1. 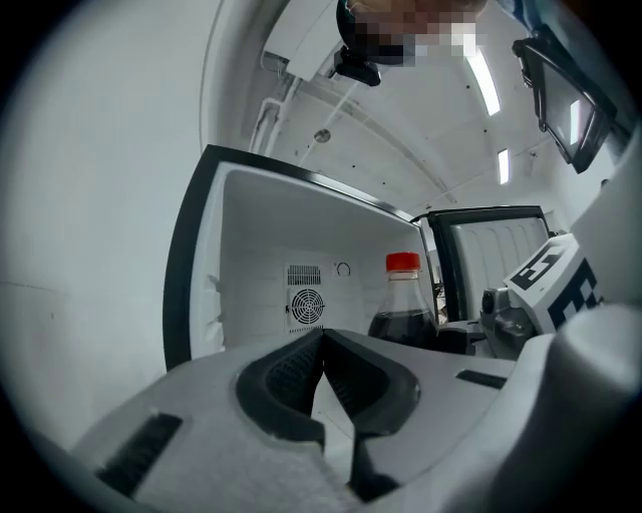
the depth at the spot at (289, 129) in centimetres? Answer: about 175.2 centimeters
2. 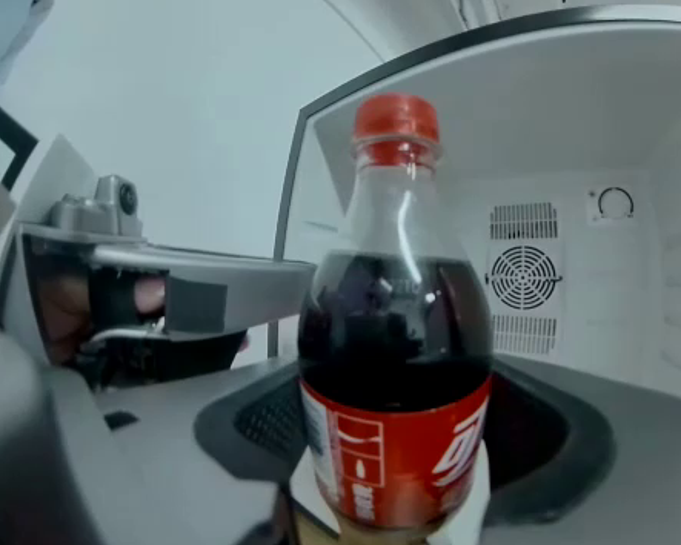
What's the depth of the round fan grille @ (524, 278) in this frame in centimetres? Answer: about 23.0 centimeters
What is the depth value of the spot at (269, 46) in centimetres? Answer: about 52.2 centimeters
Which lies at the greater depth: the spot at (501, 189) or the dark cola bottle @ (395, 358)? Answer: the spot at (501, 189)
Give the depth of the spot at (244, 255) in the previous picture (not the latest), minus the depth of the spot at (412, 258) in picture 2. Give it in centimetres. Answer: 23.9 centimeters
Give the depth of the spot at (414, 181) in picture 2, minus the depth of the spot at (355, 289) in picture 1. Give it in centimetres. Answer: -36.8 centimeters
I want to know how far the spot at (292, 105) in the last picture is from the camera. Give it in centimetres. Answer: about 62.5 centimeters
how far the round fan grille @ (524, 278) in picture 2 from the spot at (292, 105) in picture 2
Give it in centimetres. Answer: about 77.0 centimeters
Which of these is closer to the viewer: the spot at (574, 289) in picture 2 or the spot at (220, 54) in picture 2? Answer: the spot at (574, 289) in picture 2
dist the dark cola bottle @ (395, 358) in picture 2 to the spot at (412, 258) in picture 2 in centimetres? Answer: about 2.7 centimeters
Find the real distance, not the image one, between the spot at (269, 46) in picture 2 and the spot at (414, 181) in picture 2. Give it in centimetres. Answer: about 83.7 centimeters
